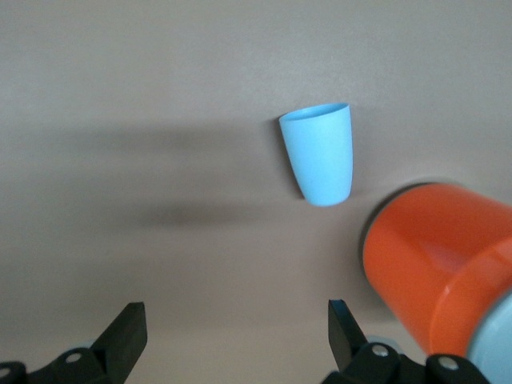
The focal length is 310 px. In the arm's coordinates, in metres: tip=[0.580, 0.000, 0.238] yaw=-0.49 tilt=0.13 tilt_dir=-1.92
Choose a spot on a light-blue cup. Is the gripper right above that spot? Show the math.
Light-blue cup: pixel (317, 132)
Where the gripper would land: (243, 194)
Gap right in the image ≈ 0.078 m
Gap up in the image ≈ 0.080 m
Image right, in the arm's axes = (cos(yaw), sin(yaw)) = (cos(-0.49), sin(-0.49)) = (0.882, -0.471)
Image up, in the arm's axes = (-sin(yaw), cos(yaw)) = (0.471, 0.882)
Move = gap right × image right + gap up × image up = 0.078 × (0.882, -0.471) + 0.080 × (0.471, 0.882) = (0.106, 0.034) m
Target = tip + move = (0.580, 0.000) + (0.106, 0.034) = (0.686, 0.034) m
Length of the move = √(0.106² + 0.034²) = 0.111 m
Lined up (within 0.02 m)? 0.111 ≥ 0.02, so no
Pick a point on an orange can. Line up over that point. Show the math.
Orange can: pixel (438, 239)
Where the gripper would land: (243, 194)
Gap right in the image ≈ 0.188 m
Gap up in the image ≈ -0.020 m
Image right, in the arm's axes = (cos(yaw), sin(yaw)) = (cos(-0.49), sin(-0.49)) = (0.882, -0.471)
Image up, in the arm's axes = (-sin(yaw), cos(yaw)) = (0.471, 0.882)
Move = gap right × image right + gap up × image up = 0.188 × (0.882, -0.471) + (-0.020) × (0.471, 0.882) = (0.156, -0.106) m
Target = tip + move = (0.580, 0.000) + (0.156, -0.106) = (0.736, -0.106) m
Length of the move = √(0.156² + (-0.106)²) = 0.189 m
Already lined up (within 0.02 m)? 0.189 ≥ 0.02, so no
